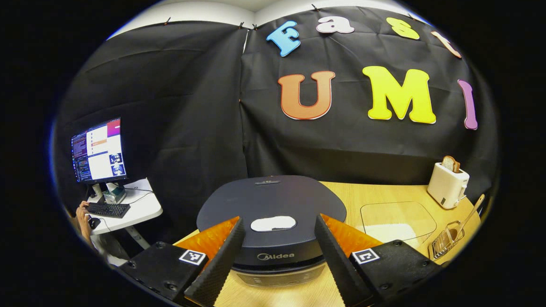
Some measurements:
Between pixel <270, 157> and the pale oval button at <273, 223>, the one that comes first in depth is the pale oval button at <273, 223>.
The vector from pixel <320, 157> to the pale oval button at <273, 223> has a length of 583 mm.
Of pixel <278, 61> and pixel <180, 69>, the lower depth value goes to pixel <180, 69>.
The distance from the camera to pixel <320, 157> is 693 mm.
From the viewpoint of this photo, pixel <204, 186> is 830 mm away.
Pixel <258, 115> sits 823 mm from the camera.
